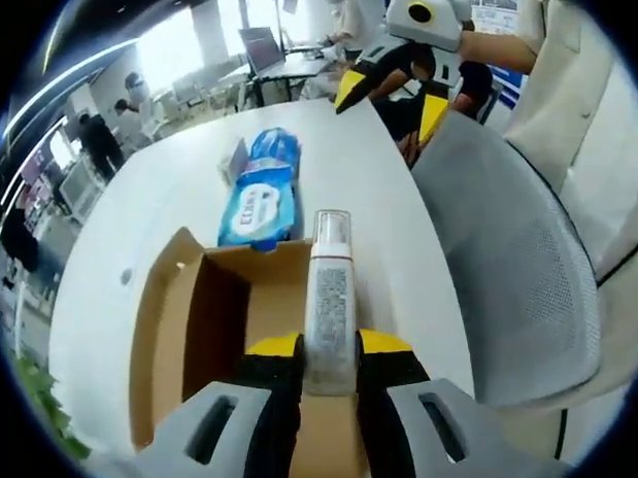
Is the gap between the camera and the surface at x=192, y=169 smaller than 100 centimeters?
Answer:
yes
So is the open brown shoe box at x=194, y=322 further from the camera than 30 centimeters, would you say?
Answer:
no
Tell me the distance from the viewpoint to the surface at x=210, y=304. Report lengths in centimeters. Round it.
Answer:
21 centimeters
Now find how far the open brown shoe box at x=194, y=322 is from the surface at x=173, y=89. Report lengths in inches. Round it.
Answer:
200 inches
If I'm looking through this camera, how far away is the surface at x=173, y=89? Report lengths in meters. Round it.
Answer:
2.91 meters
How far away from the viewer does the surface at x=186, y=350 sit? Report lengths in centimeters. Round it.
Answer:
16 centimeters
